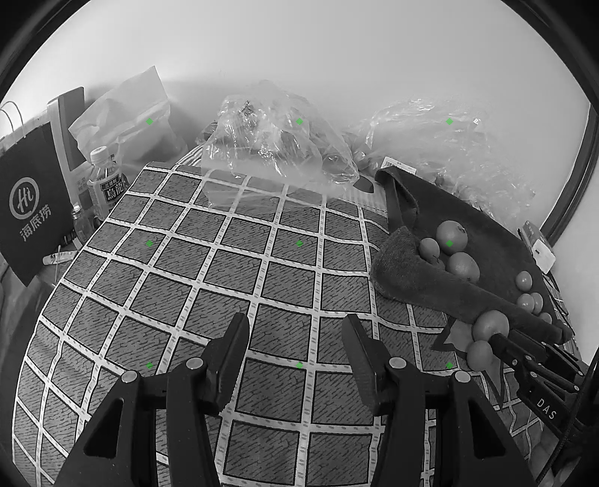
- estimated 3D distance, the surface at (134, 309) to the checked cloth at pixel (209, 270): 0.063 m
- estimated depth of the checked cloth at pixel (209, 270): 0.162 m
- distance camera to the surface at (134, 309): 0.124 m
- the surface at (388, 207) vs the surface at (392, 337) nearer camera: the surface at (392, 337)
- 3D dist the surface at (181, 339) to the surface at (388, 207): 0.250 m
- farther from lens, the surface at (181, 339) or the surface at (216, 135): the surface at (216, 135)
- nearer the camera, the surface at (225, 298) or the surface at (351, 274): the surface at (225, 298)
